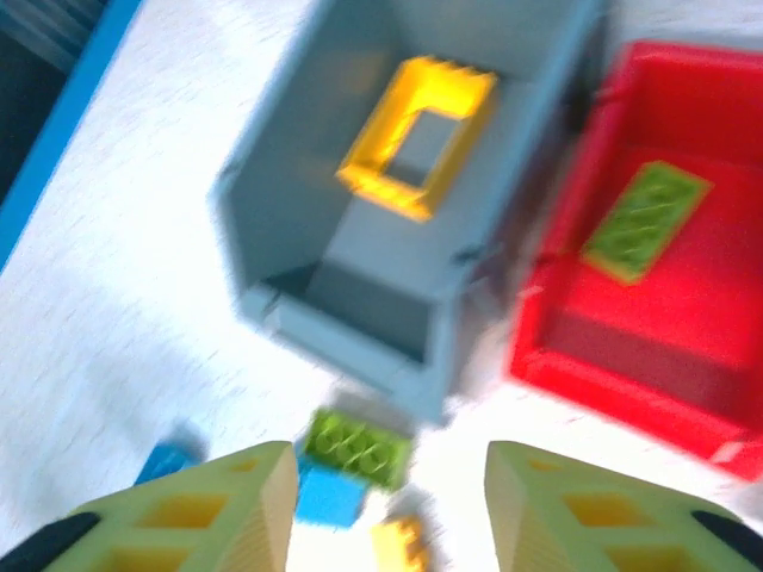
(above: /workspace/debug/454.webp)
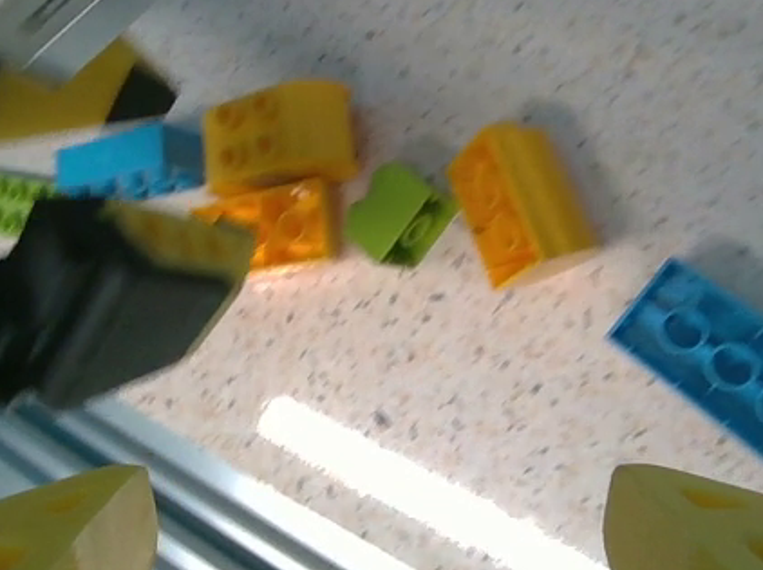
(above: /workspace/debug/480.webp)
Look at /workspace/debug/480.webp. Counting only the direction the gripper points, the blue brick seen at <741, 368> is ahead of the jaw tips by 9 centimetres.
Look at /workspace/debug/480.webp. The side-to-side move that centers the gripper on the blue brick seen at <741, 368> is 10 centimetres right.
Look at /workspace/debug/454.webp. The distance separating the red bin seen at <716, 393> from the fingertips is 23 centimetres.
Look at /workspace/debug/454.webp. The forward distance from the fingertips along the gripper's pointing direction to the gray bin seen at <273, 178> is 21 centimetres.
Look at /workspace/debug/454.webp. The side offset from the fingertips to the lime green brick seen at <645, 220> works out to 14 centimetres right.
